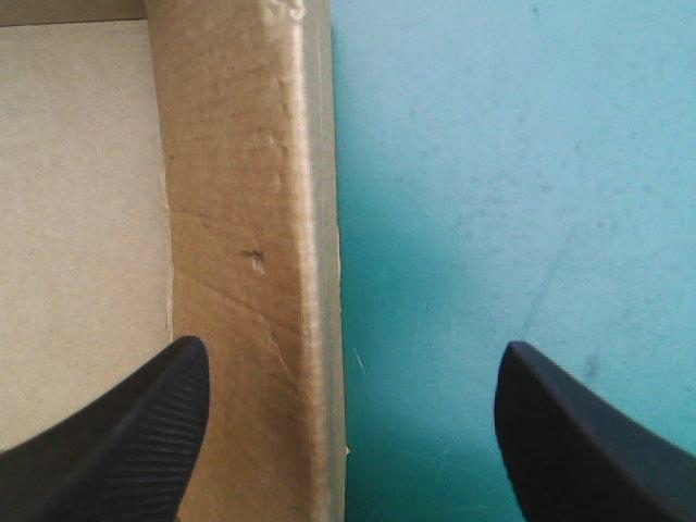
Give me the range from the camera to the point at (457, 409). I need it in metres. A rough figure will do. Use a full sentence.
Seen from the camera, the point at (457, 409) lies at a depth of 0.22 m.
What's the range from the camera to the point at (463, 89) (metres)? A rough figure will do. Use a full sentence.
The distance between the lens and the point at (463, 89) is 0.21 m.
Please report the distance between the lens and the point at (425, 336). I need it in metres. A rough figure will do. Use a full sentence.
The point at (425, 336) has a depth from the camera of 0.22 m.
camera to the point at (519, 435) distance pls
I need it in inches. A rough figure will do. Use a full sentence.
From the lens, the point at (519, 435) is about 4 in away.
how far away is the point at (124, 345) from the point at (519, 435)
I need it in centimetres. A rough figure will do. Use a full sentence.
The segment joining the point at (519, 435) and the point at (124, 345) has a length of 17 cm.
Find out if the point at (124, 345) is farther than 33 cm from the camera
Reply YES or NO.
NO
